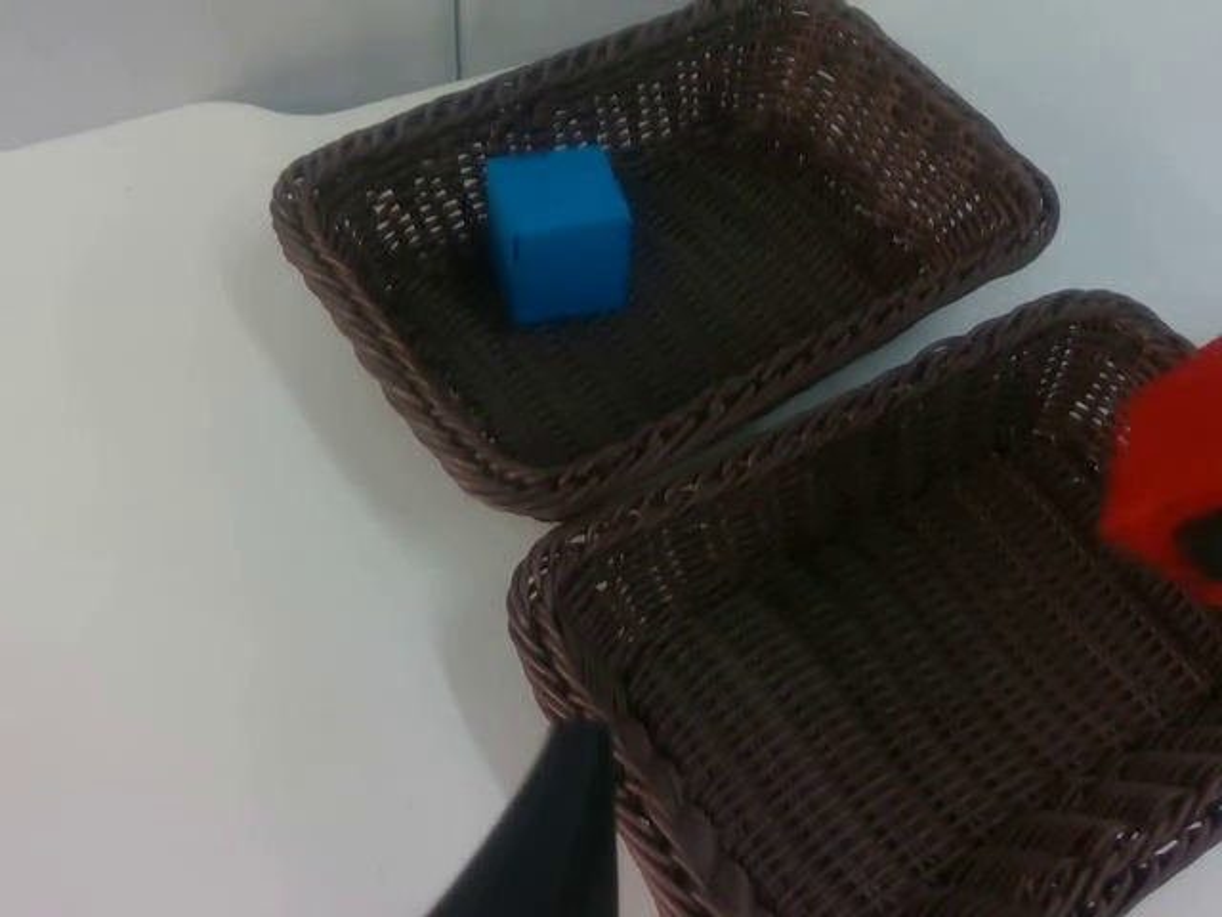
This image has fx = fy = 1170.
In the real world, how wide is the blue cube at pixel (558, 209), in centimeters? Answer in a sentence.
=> The blue cube at pixel (558, 209) has a width of 5.8 centimetres.
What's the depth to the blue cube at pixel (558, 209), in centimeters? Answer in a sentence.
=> The distance from the camera to the blue cube at pixel (558, 209) is 46.9 centimetres.
